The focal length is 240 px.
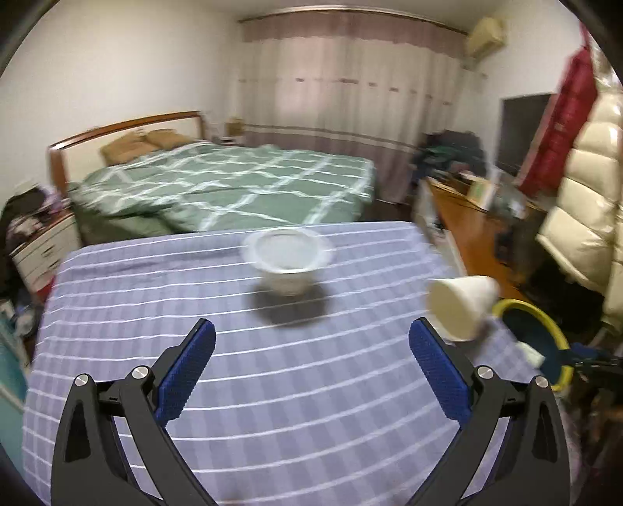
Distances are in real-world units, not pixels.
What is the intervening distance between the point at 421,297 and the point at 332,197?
2.571 ft

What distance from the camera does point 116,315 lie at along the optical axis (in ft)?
0.710

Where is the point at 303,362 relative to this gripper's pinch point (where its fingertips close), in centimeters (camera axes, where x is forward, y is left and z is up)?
(8.0, 0.5, -6.5)

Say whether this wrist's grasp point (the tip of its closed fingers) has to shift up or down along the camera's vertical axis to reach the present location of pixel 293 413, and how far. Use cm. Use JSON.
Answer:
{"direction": "down", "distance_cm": 9.4}

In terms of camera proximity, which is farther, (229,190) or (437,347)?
(229,190)

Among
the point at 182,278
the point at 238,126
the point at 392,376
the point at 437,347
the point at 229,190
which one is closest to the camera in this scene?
the point at 437,347

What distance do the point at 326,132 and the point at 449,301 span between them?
2967 mm

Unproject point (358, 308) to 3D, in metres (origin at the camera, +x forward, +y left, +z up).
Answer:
(0.277, -0.059, -0.062)

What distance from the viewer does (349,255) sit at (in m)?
0.356

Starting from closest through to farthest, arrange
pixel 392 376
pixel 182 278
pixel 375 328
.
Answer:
pixel 392 376
pixel 375 328
pixel 182 278

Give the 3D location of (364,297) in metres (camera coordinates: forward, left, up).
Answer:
(0.292, -0.069, -0.052)

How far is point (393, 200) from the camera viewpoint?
9.356 ft

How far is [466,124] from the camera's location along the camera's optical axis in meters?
2.118

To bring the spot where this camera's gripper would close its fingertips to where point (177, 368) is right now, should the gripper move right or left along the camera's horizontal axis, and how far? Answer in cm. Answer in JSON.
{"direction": "left", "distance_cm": 4.7}

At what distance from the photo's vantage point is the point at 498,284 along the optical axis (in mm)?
629

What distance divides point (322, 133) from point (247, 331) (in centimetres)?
300.4

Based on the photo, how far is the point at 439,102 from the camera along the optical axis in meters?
2.153

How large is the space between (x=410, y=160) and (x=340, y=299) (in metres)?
2.826

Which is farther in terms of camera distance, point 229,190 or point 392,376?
point 229,190

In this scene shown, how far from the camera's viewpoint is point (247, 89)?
2.667m

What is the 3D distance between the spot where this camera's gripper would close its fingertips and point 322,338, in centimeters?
11.9

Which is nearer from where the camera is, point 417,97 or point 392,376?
point 392,376

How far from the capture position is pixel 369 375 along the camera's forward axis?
202 mm

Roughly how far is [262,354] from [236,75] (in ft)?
12.139

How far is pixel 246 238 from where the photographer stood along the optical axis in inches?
13.82

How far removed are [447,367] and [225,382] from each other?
0.183 meters

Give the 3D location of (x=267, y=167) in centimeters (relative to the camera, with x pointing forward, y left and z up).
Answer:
(152.2, 27.8, 59.8)
